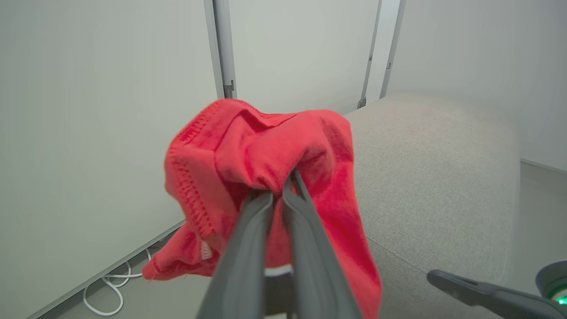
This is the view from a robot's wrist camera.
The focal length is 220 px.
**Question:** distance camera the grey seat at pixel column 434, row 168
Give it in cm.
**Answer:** Roughly 49 cm from the viewpoint.

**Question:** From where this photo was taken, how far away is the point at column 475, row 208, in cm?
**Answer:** 40 cm or so.

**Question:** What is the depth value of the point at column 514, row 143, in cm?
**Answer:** I'd say 67 cm.

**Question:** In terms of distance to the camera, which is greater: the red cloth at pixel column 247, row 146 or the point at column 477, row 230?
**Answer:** The point at column 477, row 230 is deeper.

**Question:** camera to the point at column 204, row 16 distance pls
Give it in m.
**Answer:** About 0.57 m.

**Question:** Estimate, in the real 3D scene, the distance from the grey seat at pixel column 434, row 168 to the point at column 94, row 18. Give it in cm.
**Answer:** Estimated: 79 cm.

